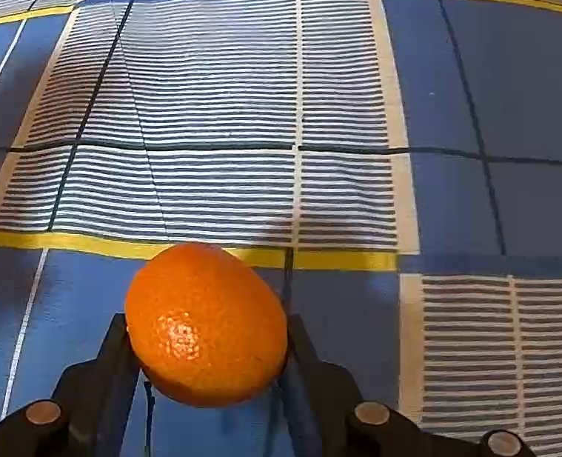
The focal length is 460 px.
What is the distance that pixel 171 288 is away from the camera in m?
0.098

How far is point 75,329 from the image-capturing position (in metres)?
0.144

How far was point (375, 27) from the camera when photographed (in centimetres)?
20.3

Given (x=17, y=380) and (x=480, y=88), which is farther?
(x=480, y=88)

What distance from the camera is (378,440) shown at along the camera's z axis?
0.240ft

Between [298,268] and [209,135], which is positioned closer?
[298,268]

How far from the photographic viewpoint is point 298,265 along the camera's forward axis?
0.153 m

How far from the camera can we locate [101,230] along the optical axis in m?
0.163

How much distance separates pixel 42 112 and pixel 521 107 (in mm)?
224

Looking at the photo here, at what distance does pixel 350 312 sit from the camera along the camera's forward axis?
14.4 centimetres

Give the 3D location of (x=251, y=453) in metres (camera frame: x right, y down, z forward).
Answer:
(-0.007, 0.067, 0.124)

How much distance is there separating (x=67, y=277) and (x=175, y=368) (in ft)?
0.277

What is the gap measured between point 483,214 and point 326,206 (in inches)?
2.33

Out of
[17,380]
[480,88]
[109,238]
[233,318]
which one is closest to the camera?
[233,318]

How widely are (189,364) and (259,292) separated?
2.2 cm

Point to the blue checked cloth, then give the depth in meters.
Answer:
[474,132], 0.174 meters

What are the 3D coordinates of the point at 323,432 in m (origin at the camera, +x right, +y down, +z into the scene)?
(0.009, 0.037, 0.077)

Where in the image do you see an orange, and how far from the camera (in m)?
(206, 324), 0.093 m

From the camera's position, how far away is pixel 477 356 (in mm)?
134
